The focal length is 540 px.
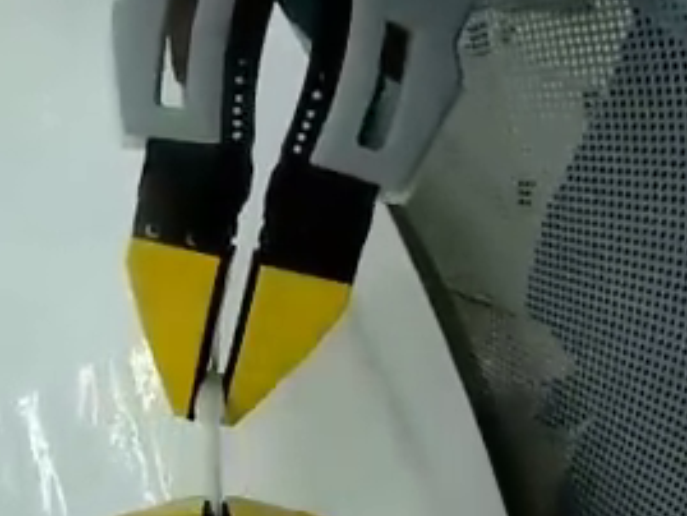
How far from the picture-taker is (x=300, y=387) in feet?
0.815

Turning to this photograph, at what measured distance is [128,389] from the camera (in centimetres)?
25.9

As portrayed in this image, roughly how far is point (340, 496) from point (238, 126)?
6.58 inches

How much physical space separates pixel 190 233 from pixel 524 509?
198mm

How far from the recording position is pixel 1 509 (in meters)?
0.230

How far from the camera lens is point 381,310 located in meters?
0.262

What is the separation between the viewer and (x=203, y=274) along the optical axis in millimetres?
133

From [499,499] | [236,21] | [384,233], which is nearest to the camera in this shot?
[236,21]

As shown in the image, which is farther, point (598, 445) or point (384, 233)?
point (384, 233)

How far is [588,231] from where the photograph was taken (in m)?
0.226

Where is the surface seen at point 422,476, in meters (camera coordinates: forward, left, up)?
(0.220, -0.038, -0.092)

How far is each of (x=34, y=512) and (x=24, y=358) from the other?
0.312 feet

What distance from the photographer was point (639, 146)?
192 mm

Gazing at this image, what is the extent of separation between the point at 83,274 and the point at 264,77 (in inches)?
7.11

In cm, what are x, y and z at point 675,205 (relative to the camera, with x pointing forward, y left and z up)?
(18.3, -13.2, 1.9)

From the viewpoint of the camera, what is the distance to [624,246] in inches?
8.16

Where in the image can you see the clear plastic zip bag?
(213, 455)

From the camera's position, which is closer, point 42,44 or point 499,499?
point 499,499
